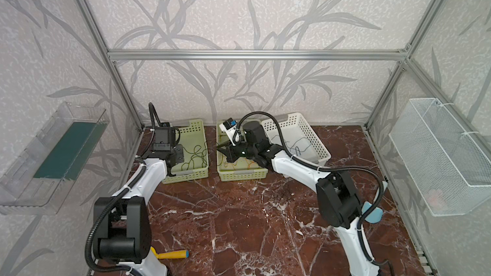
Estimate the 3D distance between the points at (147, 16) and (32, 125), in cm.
51.8
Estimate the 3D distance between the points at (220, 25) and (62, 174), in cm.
70.5
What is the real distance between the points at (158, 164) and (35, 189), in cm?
32.7
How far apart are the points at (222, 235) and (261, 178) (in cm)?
28.7
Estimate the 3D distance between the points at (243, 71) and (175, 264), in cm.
79.4
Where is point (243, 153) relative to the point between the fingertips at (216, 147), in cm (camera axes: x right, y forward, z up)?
10.6, -9.4, -1.7
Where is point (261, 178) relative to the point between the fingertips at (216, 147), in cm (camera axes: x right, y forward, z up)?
18.2, 10.3, -13.1
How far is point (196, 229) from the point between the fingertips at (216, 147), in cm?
31.1
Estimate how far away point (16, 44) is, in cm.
60.3
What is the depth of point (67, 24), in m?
0.780
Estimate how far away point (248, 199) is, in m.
0.970
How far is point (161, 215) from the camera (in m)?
0.929
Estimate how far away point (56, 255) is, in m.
0.736
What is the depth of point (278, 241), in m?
0.868
